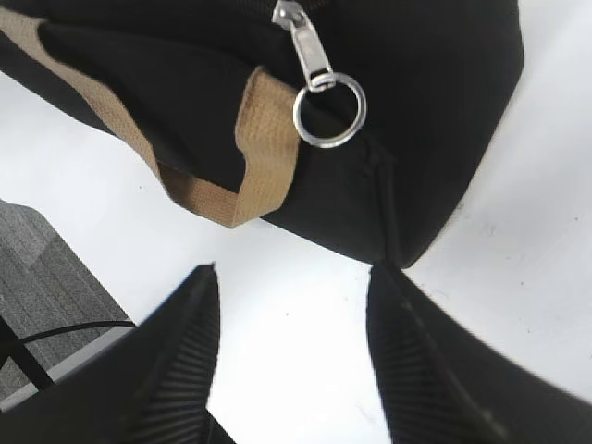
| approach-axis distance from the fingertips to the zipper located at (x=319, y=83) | 0.06 metres |
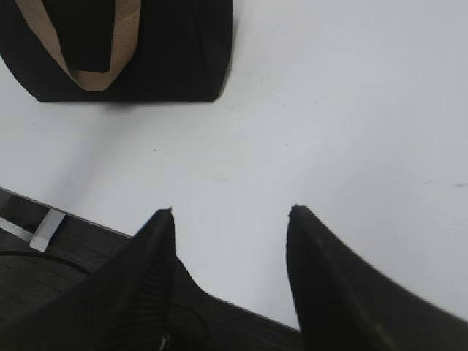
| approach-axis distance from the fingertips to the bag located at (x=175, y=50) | 0.29 metres |
